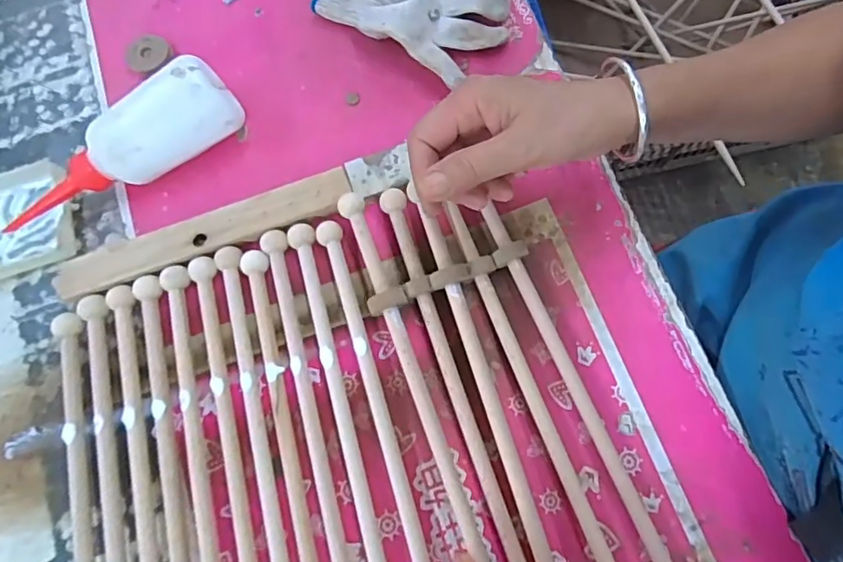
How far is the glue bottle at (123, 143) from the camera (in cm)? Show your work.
Opposite edges: (4, 234), (217, 74)
Physical size ≈ 19.4 cm
Apparent size = √((217 − 4)² + (234 − 74)²) = 266 px
Focal length ≈ 550 px
Distance from the camera = focal length × physical size / apparent size = 550 × 19.4 / 266 = 40.1 cm
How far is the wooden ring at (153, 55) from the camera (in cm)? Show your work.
Opposite edges: (128, 67), (167, 40)
Physical size ≈ 3.8 cm
Apparent size = √((167 − 128)² + (67 − 40)²) = 47 px
Distance from the camera = focal length × physical size / apparent size = 550 × 3.8 / 47 = 44.5 cm
